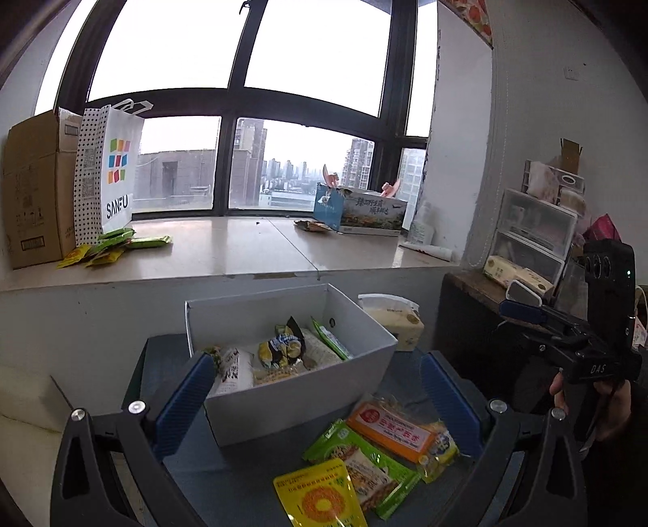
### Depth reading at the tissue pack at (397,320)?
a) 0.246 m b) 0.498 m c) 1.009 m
b

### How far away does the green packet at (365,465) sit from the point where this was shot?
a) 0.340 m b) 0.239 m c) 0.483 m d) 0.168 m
b

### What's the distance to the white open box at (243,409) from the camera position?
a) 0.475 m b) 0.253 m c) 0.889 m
b

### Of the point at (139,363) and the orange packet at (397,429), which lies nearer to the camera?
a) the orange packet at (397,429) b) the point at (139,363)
a

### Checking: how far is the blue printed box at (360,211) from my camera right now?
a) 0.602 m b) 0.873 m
b

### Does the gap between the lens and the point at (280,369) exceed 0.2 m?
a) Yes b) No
a

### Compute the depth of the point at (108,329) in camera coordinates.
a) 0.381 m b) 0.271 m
a

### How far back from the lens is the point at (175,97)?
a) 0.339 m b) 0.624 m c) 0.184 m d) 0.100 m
b

